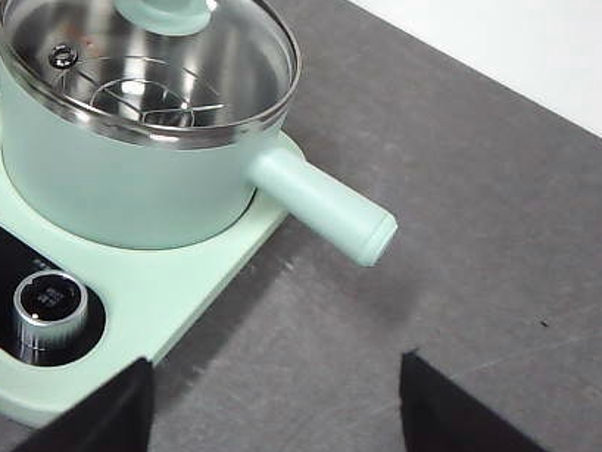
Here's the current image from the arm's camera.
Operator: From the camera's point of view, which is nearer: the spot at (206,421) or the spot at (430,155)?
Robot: It's the spot at (206,421).
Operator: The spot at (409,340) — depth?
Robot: I'd say 452 millimeters.
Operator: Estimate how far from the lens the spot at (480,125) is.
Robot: Approximately 654 millimeters.
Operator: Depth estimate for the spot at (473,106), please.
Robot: Roughly 673 millimeters from the viewpoint.
